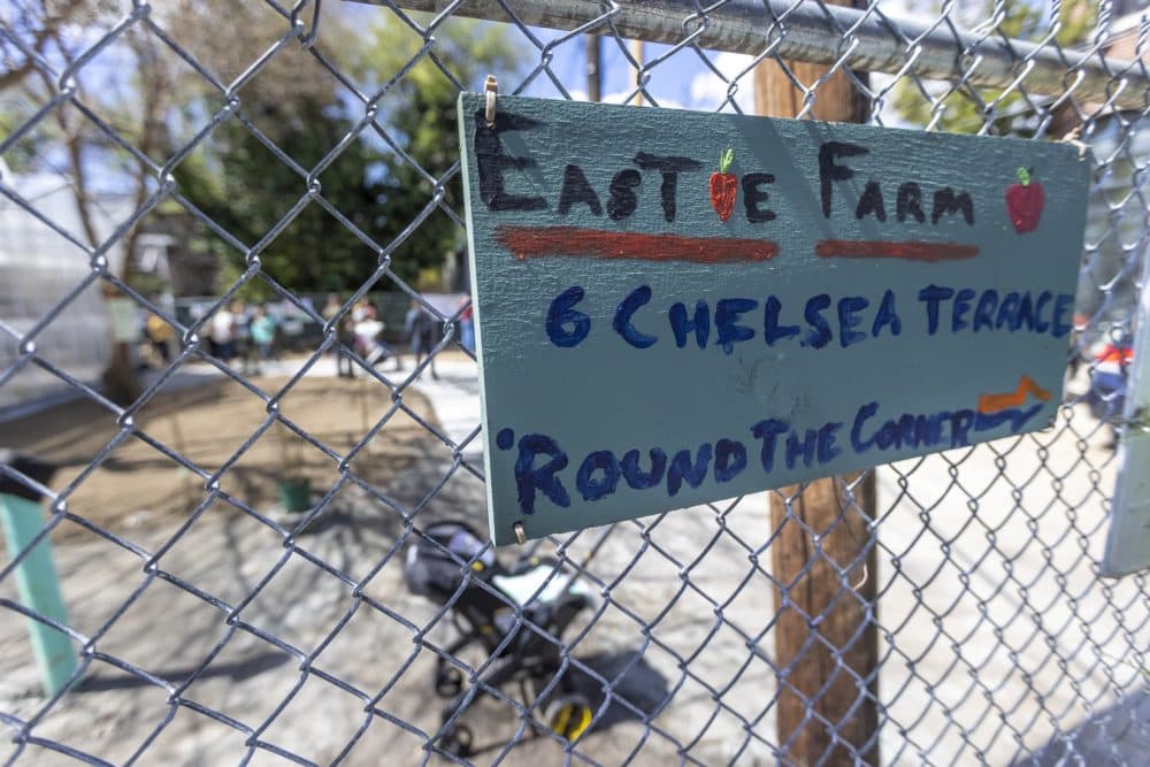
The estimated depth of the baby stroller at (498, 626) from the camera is 2.6 m.
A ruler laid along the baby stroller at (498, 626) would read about 0.9 m.
